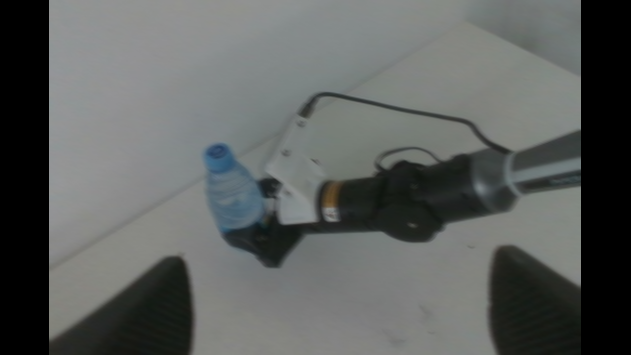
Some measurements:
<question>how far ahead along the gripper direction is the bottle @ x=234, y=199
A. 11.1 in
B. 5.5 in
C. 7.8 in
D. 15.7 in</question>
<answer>D</answer>
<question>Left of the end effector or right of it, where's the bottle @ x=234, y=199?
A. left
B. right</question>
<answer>A</answer>
